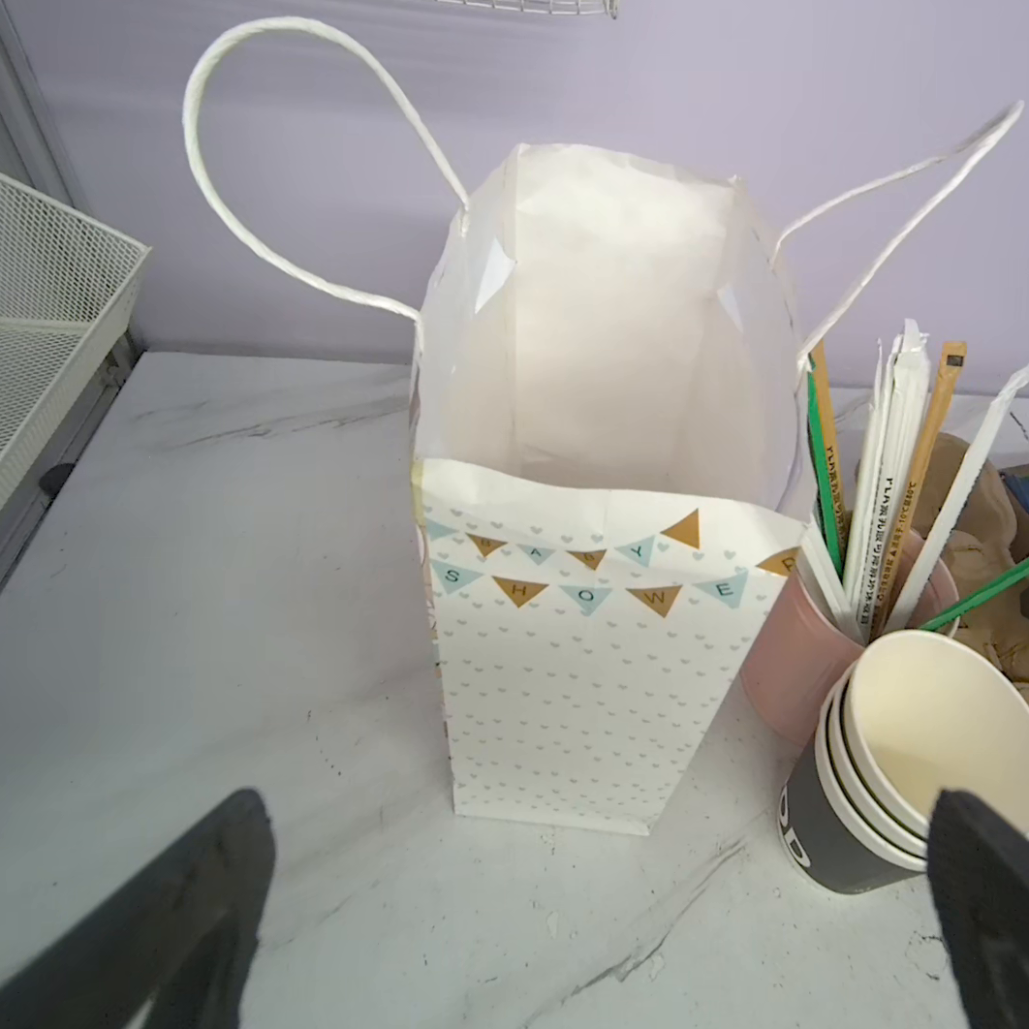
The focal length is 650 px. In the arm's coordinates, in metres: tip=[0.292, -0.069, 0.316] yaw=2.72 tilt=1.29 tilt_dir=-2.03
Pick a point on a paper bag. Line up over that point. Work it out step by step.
Paper bag: pixel (582, 671)
Spot straight below the gripper: below the image
Gap right in the image ≈ 0.005 m
Gap up in the image ≈ 0.092 m
Image right, in the arm's axes = (cos(yaw), sin(yaw)) = (cos(2.72), sin(2.72)) = (-0.912, 0.409)
Image up, in the arm's axes = (-sin(yaw), cos(yaw)) = (-0.409, -0.912)
Move = gap right × image right + gap up × image up = 0.005 × (-0.912, 0.409) + 0.092 × (-0.409, -0.912) = (-0.042, -0.082) m
New position = tip + move = (0.292, -0.069) + (-0.042, -0.082) = (0.250, -0.151) m
Length of the move = √((-0.042)² + (-0.082)²) = 0.092 m
Lined up before the move (within 0.02 m)? 0.092 ≥ 0.02, so no
